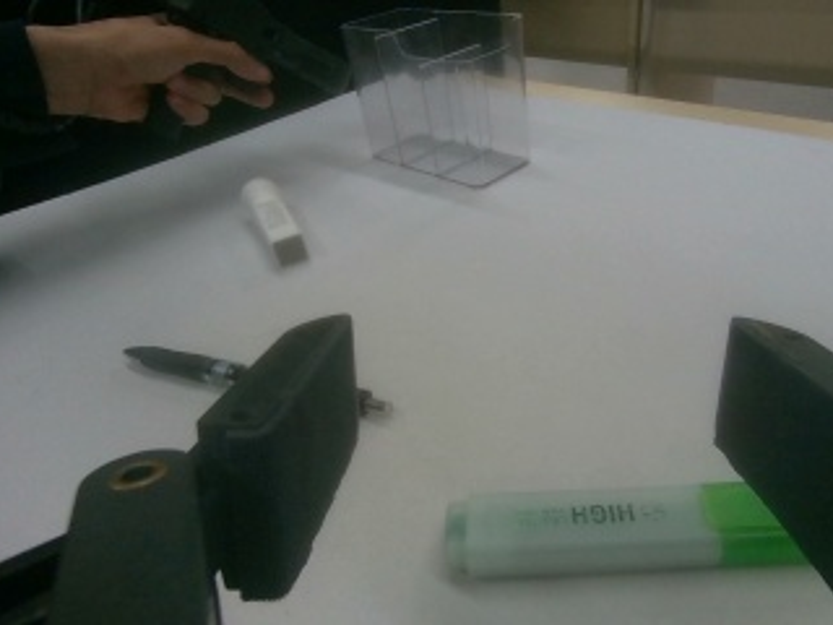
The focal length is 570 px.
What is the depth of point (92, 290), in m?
0.343
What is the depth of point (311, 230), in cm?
37.6
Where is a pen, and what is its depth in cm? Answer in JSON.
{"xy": [196, 368], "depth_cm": 26.2}
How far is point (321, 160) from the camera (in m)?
0.474
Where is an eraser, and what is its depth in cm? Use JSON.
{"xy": [277, 225], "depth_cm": 34.3}
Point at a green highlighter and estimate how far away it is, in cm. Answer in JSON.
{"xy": [566, 532], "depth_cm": 16.8}
